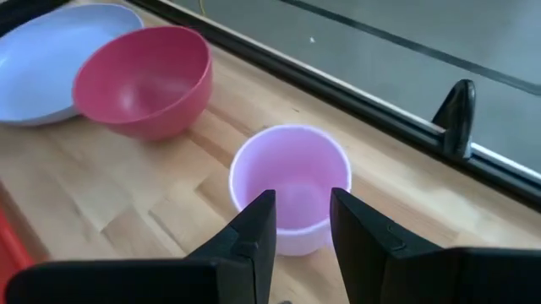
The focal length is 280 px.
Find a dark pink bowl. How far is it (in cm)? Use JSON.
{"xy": [144, 84], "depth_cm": 35.0}
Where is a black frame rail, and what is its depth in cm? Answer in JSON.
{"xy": [445, 144], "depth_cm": 27.2}
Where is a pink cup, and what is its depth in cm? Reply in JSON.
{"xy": [290, 160], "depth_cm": 24.1}
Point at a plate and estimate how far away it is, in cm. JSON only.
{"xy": [49, 46], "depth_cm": 45.0}
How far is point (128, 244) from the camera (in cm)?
26.9
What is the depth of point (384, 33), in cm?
177.7
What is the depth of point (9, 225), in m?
0.291
